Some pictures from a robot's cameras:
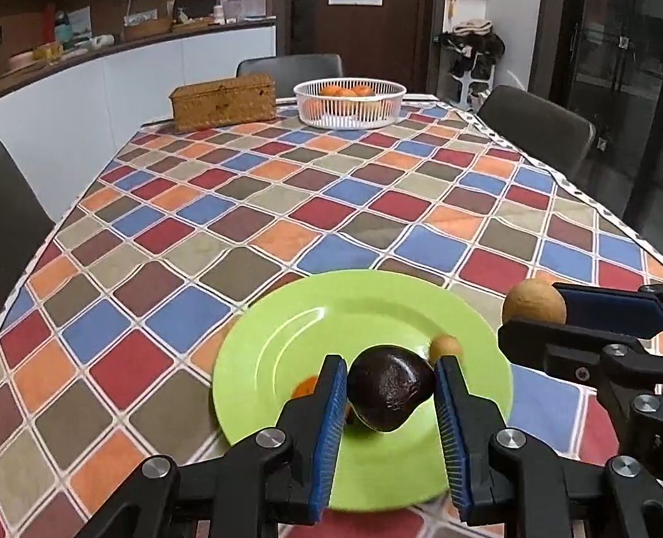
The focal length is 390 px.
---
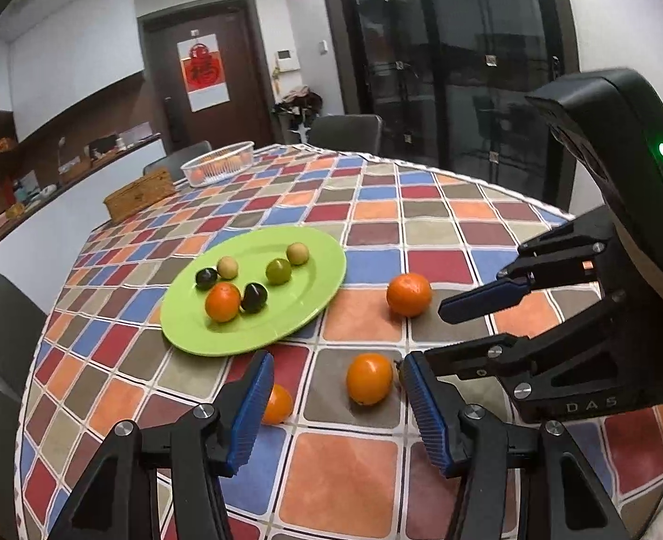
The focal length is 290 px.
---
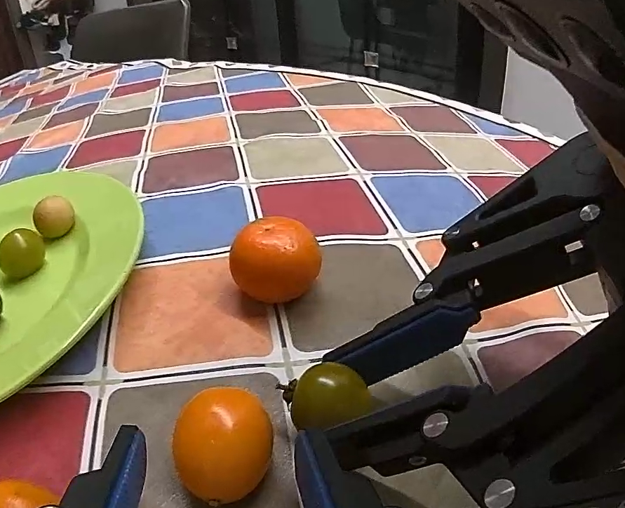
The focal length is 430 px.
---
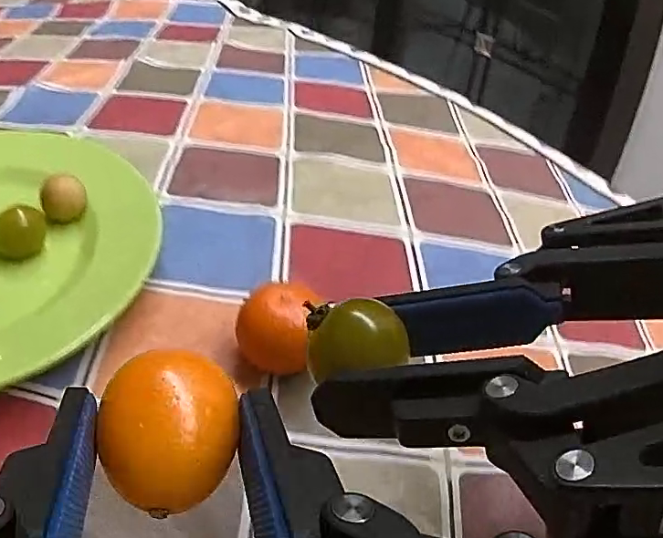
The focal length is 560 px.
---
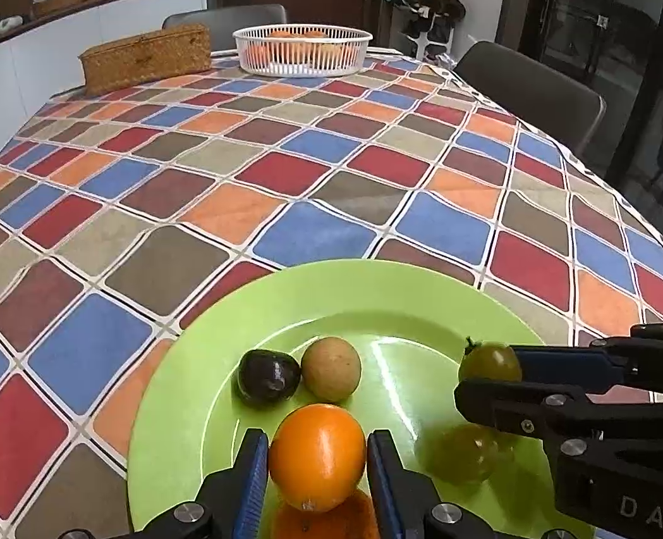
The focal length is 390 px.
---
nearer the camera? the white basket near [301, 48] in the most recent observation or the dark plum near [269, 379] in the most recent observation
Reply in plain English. I'd say the dark plum.
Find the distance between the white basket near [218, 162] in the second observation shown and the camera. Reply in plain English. About 815 millimetres from the camera.
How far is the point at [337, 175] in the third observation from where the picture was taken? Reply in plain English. Roughly 295 millimetres.
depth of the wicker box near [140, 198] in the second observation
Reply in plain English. It's roughly 786 millimetres from the lens.
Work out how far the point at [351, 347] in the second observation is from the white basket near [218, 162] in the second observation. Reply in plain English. Estimated: 801 millimetres.
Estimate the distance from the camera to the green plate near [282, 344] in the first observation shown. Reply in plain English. It's 308 millimetres away.
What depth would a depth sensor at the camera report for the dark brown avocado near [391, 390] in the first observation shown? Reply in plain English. Maybe 112 millimetres.
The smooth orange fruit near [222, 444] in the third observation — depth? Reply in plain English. 112 millimetres from the camera.
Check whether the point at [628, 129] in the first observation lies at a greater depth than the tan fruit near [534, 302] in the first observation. yes
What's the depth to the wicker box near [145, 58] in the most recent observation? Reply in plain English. The camera is 608 millimetres from the wicker box near [145, 58] in the most recent observation.
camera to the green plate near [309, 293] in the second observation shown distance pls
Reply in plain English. It's about 278 millimetres away.
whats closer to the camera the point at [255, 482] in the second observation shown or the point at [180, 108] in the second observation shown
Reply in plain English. I'd say the point at [255, 482] in the second observation shown.
